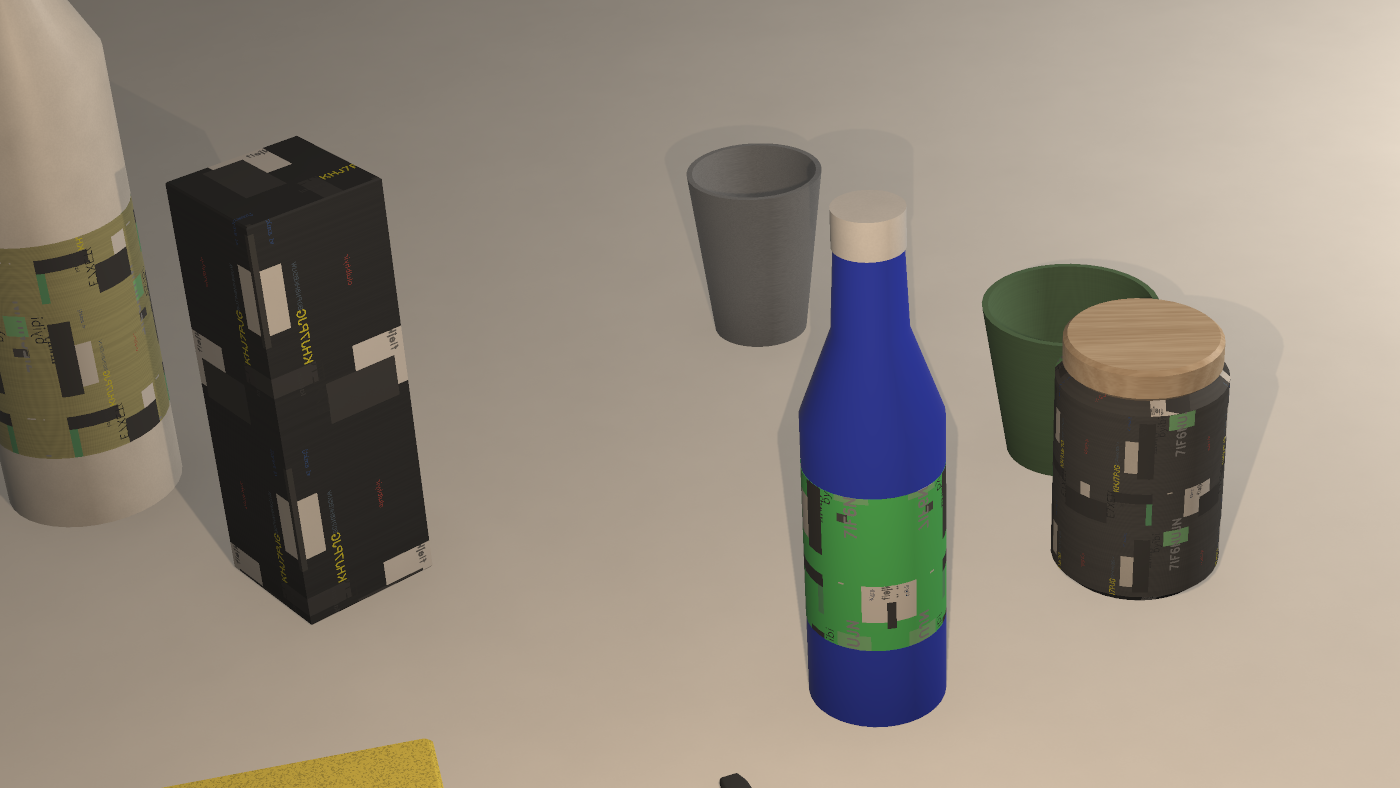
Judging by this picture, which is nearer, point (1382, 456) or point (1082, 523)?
point (1082, 523)

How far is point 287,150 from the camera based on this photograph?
3.508 ft

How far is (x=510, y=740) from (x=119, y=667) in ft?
0.64

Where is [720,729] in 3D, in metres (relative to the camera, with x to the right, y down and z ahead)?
(0.009, 0.144, 1.020)

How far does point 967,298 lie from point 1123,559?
309mm

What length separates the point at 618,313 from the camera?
1.35m

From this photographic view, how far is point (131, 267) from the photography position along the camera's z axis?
45.39 inches

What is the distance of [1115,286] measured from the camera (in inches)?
46.94

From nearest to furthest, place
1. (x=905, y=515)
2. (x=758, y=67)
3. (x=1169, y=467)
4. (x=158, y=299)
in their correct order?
(x=905, y=515) → (x=1169, y=467) → (x=158, y=299) → (x=758, y=67)

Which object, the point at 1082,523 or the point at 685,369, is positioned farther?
the point at 685,369

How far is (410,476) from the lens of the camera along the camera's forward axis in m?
1.11

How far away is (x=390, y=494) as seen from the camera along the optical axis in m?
1.11

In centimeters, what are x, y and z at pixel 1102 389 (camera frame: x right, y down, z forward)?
(17.5, -0.2, 103.6)

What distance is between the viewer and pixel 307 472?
106.9cm

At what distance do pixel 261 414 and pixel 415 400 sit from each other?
226 millimetres

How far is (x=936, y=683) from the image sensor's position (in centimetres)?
101.9

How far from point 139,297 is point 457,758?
304mm
